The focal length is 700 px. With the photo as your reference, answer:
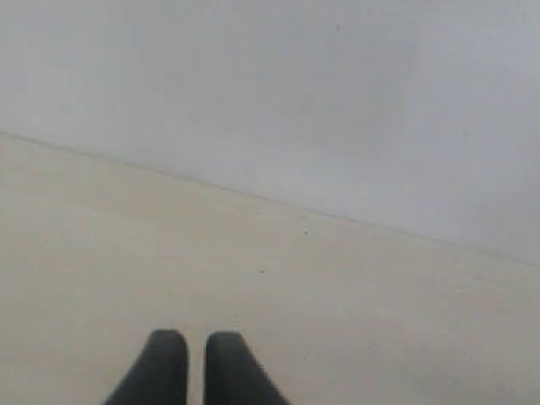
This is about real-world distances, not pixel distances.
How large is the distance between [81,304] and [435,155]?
1.208ft

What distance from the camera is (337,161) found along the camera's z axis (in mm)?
680

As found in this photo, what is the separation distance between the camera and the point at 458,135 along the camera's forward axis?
2.185 feet

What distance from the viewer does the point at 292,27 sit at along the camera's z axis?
2.044 ft

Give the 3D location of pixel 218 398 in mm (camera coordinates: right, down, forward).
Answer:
(-7, 25, 90)

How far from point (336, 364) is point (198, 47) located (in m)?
0.311

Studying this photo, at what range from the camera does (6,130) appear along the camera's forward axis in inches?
26.54

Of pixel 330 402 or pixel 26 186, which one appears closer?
pixel 330 402

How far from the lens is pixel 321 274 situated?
23.46 inches

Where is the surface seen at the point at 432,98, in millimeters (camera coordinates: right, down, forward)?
(145, -93, 650)

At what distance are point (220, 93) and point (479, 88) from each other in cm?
23.0

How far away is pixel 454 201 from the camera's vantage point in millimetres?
697

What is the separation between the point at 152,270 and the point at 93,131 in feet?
0.669

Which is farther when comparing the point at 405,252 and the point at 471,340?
the point at 405,252

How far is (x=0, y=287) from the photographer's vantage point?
463 mm

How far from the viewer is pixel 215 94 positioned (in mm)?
652

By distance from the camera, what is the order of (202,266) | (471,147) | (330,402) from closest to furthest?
(330,402)
(202,266)
(471,147)

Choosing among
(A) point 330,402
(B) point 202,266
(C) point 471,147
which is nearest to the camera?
(A) point 330,402

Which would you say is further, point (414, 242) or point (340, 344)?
point (414, 242)

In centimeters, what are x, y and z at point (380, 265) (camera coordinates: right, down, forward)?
(9.9, 5.7, 64.3)

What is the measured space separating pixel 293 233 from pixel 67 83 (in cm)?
25.6

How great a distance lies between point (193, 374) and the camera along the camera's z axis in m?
0.100

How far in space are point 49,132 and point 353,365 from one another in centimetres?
37.7
